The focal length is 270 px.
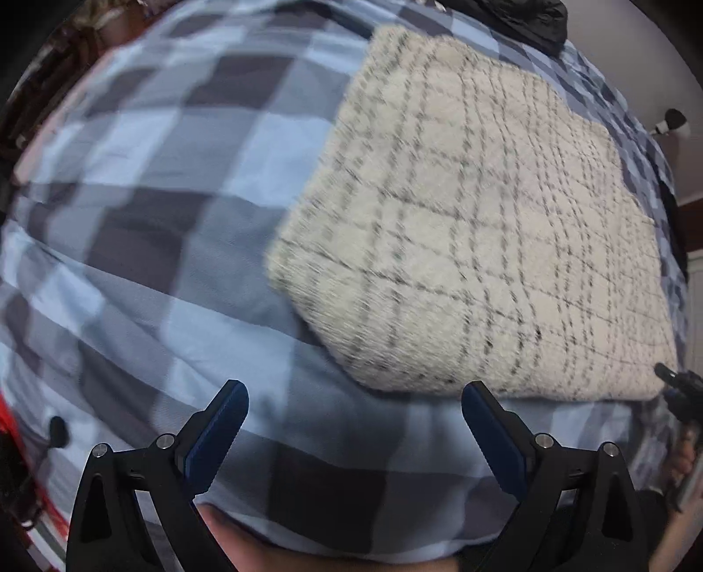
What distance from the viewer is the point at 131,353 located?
0.400 ft

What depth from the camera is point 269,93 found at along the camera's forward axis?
0.513 ft

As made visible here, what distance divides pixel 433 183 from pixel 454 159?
0.100ft

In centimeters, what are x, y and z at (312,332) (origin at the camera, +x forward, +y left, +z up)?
(14.8, 2.5, -1.5)

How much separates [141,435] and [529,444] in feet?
0.671

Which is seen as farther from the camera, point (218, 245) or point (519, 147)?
point (519, 147)

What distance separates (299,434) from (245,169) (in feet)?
0.553

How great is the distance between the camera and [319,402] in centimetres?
14.6

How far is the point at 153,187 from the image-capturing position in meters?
0.136

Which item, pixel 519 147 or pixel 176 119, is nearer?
pixel 176 119

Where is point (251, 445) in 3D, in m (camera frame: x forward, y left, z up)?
(0.136, 0.062, -0.083)

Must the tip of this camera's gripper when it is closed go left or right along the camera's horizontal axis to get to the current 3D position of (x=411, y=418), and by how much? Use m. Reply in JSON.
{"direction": "right", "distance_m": 0.034}

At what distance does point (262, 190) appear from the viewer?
0.498ft

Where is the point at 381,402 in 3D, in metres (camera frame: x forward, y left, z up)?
(0.153, -0.014, -0.058)

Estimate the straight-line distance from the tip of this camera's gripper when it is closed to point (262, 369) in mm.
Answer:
54

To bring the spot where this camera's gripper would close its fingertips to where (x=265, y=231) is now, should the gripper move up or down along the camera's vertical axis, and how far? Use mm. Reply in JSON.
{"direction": "up", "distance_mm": 77}

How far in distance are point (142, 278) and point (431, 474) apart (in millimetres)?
228

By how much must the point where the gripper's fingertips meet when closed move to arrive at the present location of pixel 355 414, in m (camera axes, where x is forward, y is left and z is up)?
(0.019, 0.001, -0.029)

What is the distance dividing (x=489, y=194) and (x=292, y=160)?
0.139 meters

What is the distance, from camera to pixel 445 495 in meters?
0.157

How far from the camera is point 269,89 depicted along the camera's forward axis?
15.6 cm

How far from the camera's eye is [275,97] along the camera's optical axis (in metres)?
0.157

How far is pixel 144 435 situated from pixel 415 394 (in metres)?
0.179

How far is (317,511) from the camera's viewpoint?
0.453ft
